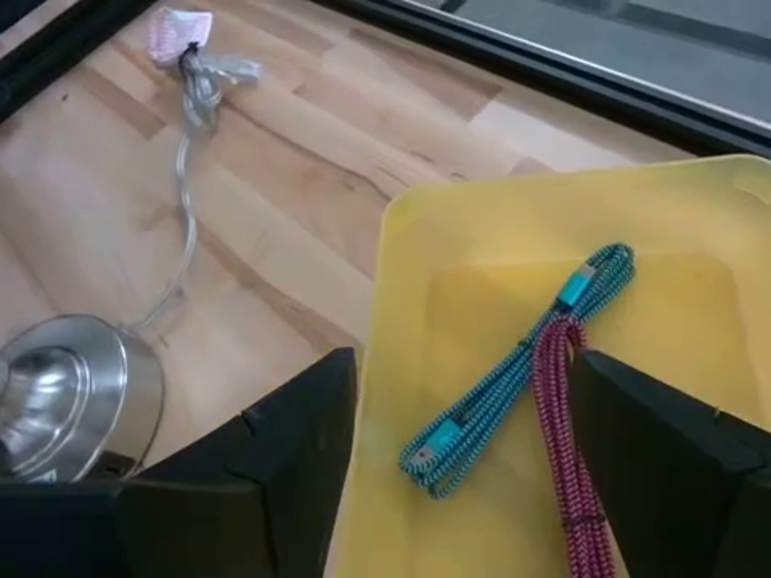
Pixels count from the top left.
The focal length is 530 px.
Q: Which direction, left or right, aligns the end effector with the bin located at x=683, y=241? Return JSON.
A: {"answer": "right"}
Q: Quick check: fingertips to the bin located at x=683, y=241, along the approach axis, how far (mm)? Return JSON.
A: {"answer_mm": 181}
